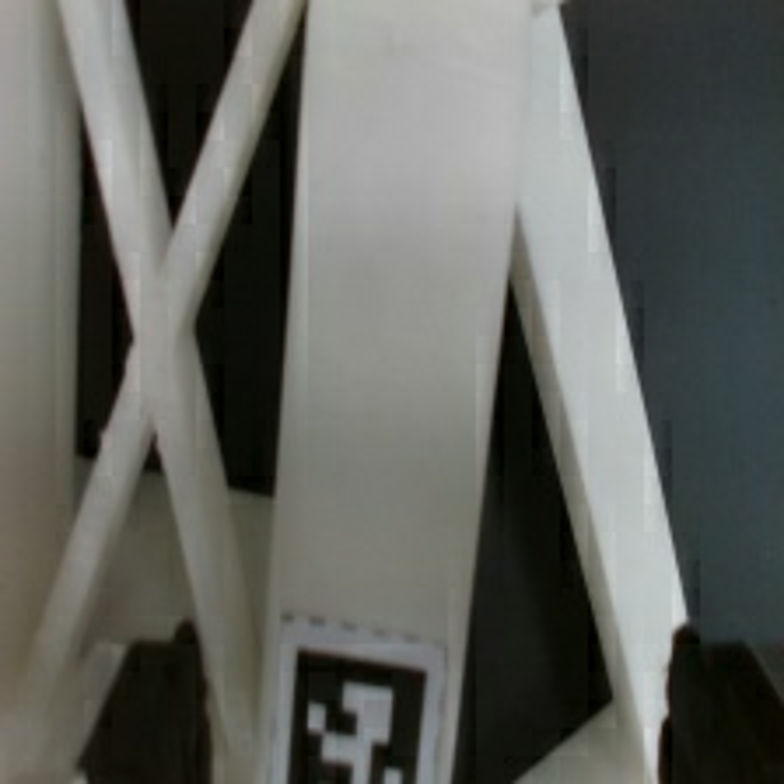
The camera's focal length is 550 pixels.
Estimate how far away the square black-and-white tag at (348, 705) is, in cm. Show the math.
True size ≈ 2.5 cm
Opposite edges: (277, 700), (438, 712)
Apparent size = √((438 − 277)² + (712 − 700)²) = 161 px
Depth = focal length × true size ÷ apparent size = 550 × 2.5 ÷ 161 = 8.5 cm
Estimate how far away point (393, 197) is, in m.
0.079
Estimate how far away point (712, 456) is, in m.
0.192
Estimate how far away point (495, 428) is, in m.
0.185
